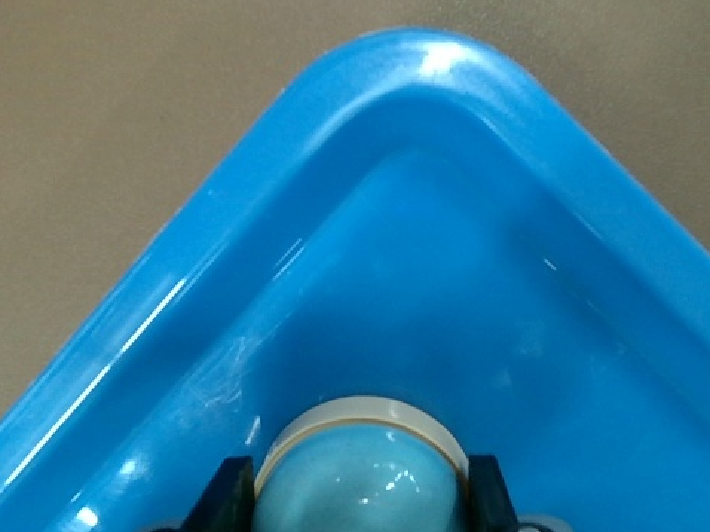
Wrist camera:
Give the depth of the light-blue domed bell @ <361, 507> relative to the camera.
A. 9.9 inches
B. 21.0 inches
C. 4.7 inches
C. 4.7 inches
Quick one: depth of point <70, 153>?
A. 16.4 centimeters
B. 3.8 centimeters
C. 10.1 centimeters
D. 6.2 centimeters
A. 16.4 centimeters
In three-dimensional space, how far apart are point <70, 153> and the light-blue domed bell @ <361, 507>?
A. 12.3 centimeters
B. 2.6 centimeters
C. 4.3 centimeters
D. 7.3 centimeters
A. 12.3 centimeters
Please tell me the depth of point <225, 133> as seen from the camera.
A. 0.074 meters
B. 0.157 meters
B. 0.157 meters
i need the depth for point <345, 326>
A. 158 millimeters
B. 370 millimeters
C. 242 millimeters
A. 158 millimeters
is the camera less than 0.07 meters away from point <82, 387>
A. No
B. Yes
A. No
